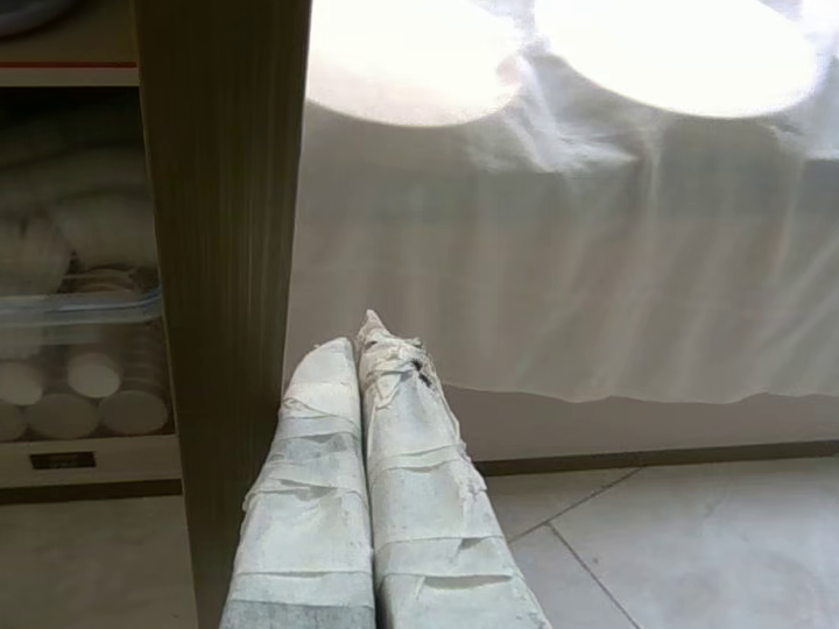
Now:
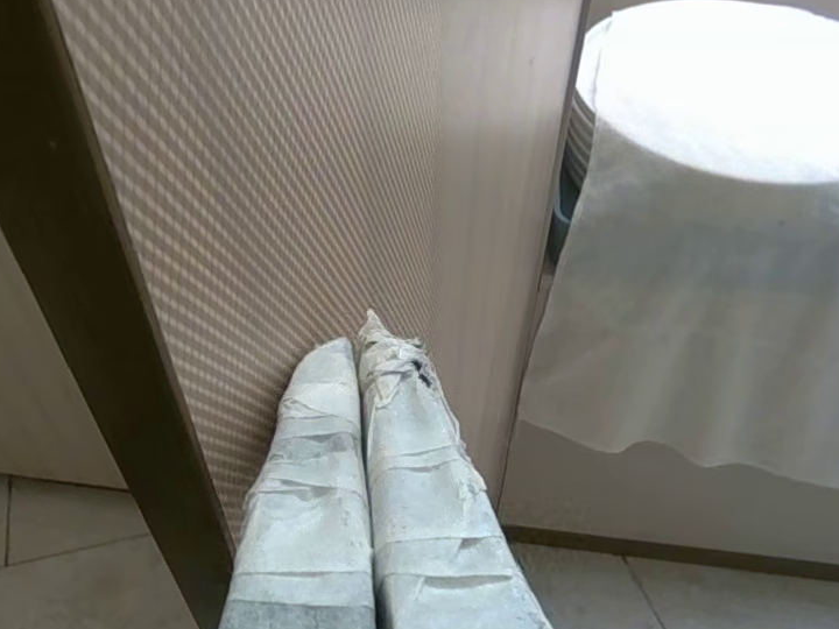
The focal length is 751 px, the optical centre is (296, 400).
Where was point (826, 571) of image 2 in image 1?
[512, 466]
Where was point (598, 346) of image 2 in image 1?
[295, 288]
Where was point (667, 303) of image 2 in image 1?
[346, 242]
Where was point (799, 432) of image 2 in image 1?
[470, 347]
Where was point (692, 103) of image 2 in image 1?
[343, 58]
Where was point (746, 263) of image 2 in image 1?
[404, 200]
